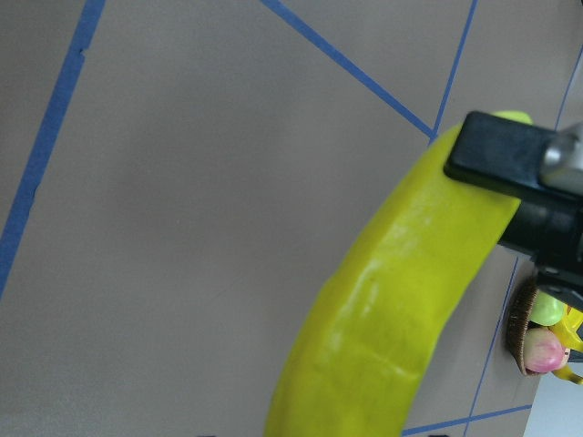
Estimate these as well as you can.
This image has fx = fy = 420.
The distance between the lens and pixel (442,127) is 53.2 centimetres.
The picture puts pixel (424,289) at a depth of 14.5 centimetres.
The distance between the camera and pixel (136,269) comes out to 30.0 centimetres.
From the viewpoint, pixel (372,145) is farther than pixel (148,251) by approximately 14.4 centimetres.
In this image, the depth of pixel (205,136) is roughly 31.6 centimetres.
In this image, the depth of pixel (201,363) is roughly 35.3 centimetres.
